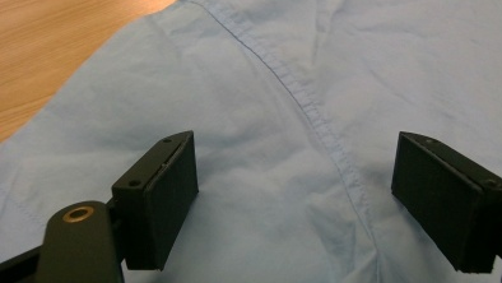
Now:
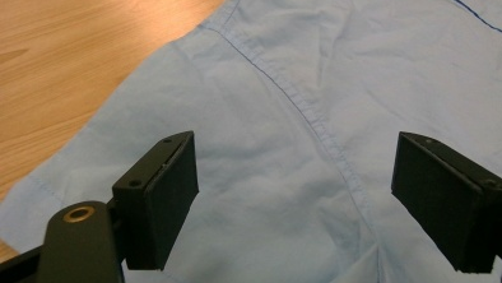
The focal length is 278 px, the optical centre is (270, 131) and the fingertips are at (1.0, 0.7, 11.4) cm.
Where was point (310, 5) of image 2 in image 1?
out of view
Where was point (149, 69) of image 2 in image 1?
[119, 45]
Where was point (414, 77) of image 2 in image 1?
[425, 55]
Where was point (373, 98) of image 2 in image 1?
[377, 79]
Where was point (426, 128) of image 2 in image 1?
[438, 113]
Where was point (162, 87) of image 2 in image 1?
[132, 65]
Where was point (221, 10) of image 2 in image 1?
out of view
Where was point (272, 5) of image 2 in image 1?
out of view
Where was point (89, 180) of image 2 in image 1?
[42, 170]
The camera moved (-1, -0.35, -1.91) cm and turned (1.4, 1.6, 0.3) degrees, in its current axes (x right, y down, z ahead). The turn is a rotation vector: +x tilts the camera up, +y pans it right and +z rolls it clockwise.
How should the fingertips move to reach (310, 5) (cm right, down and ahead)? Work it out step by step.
Match in image 1: out of view, so can't triangulate
Depth ≈ 18.1 cm
Right of the camera = (x - centre x) · depth / focal length = (310 - 270) · 18.1 / 278 = 2.6 cm
Down from the camera = (y - centre y) · depth / focal length = (5 - 131) · 18.1 / 278 = -8.2 cm
Offset = (right, down, depth) - fingertips = (2.6, -8.2, 18.1) - (1.0, 0.7, 11.4) = (1.6, -8.9, 6.7) cm
Would closing now pinch that exact spot? no
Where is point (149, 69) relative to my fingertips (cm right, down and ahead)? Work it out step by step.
Match in image 1: (119, 45)
Lens distortion: small
With the camera's turn undone = (119, 45) rotated by (-1.4, -1.6, -0.3) degrees = (109, 52)
Disparity in x = 109 - 149 = -40 px
Pixels from centre = 109 - 270 = -161 px
Depth = (focal length · move right - pixels from centre · move ahead) / disparity = (278 · (-1) - (-161) · (-1.91)) / (-40) = (-278 - 307.51) / (-40) = -585.51 / (-40) = 14.6 cm
Right of the camera = (x - centre x) · depth / focal length = (149 - 270) · 14.6 / 278 = -6.4 cm
Down from the camera = (y - centre y) · depth / focal length = (69 - 131) · 14.6 / 278 = -3.3 cm
Offset = (right, down, depth) - fingertips = (-6.4, -3.3, 14.6) - (1.0, 0.7, 11.4) = (-7.4, -4.0, 3.2) cm
Would closing now pinch that exact spot? no
